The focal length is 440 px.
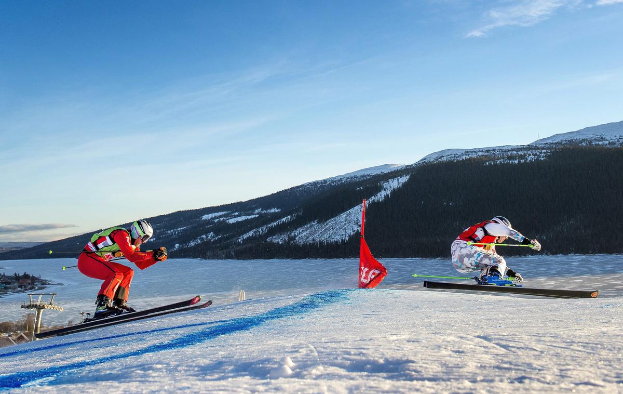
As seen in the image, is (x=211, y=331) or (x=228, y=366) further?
(x=211, y=331)

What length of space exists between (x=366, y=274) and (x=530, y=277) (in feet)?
43.9

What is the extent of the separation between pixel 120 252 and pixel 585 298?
9.87m

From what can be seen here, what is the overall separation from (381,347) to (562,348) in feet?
4.43

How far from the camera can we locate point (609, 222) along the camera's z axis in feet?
205

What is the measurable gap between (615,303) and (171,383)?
7260mm

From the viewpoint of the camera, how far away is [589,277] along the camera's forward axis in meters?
24.8

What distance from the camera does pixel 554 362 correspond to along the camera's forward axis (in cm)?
296

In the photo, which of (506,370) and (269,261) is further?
(269,261)

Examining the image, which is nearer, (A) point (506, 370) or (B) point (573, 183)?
(A) point (506, 370)

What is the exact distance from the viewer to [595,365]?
2891mm

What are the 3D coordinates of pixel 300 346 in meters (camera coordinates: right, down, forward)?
(-0.10, 1.31, 3.81)

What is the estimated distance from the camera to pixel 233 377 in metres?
3.12

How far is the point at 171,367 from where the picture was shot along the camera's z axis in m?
3.59

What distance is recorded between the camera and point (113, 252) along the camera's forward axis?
9109 millimetres

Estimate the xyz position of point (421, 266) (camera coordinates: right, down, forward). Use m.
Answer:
(10.99, 6.94, 43.66)

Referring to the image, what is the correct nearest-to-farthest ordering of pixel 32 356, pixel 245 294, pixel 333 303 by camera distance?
1. pixel 32 356
2. pixel 333 303
3. pixel 245 294

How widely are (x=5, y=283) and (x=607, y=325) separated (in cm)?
6668

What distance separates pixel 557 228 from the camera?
218 feet

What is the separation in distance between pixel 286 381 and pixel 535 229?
2899 inches

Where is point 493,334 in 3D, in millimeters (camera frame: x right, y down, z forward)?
(1645, 1241, 3943)

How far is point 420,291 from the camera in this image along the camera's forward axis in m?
11.9

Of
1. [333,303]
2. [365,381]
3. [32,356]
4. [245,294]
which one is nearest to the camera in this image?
[365,381]
